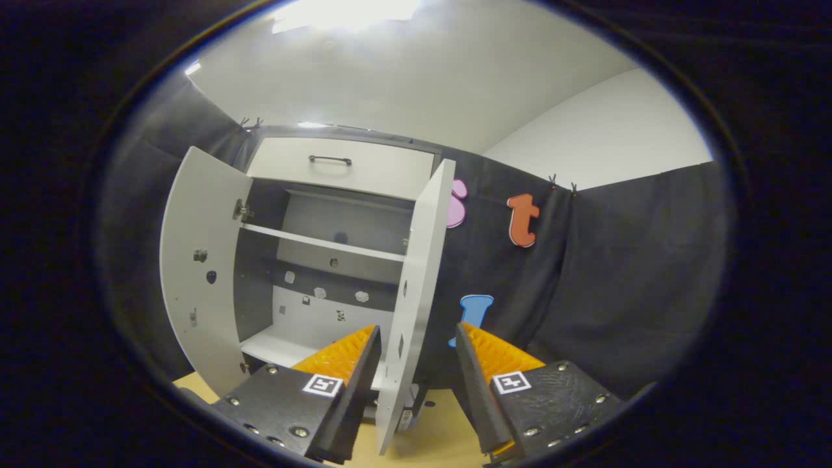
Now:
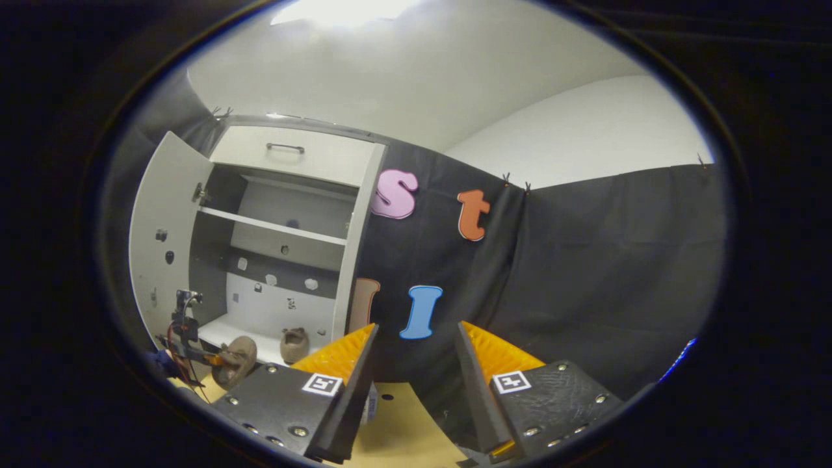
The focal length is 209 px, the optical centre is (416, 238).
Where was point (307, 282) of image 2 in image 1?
[357, 294]
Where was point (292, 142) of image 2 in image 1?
[336, 153]
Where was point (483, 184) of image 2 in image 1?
[531, 187]
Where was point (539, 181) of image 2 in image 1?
[585, 182]
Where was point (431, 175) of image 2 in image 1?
[480, 181]
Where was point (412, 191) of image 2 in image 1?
[462, 199]
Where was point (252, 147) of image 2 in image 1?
[293, 160]
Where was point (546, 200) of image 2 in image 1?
[592, 202]
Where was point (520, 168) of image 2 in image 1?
[565, 168]
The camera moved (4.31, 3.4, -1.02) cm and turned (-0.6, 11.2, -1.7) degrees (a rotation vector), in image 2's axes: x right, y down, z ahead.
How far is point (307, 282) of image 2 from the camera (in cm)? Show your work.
Same point in image 1: (357, 294)
Lens distortion: too large to triangulate
Depth ≈ 68.6 cm
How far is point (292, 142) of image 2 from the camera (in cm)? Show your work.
Same point in image 1: (336, 153)
Lens distortion: too large to triangulate
Depth ≈ 43.1 cm
